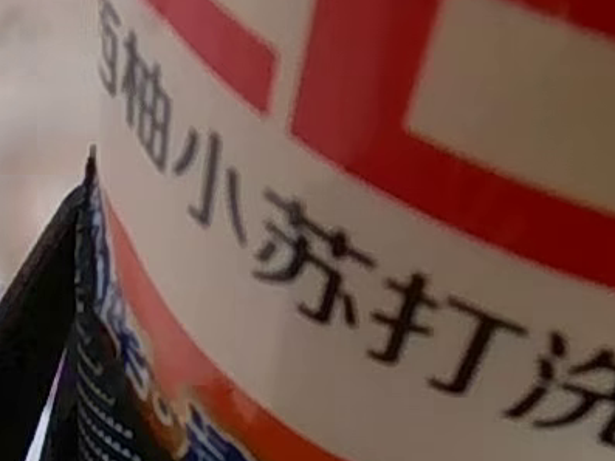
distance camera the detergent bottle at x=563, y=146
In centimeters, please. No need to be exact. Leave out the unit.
5
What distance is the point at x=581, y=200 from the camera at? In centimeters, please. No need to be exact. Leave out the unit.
5
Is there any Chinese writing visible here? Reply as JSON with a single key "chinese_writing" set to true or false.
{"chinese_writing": true}
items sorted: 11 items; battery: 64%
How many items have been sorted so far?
So far, 11 items have been sorted.
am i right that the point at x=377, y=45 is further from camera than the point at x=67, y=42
no
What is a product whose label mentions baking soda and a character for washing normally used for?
Washing and cleaning
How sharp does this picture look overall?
Somewhat soft and blurry
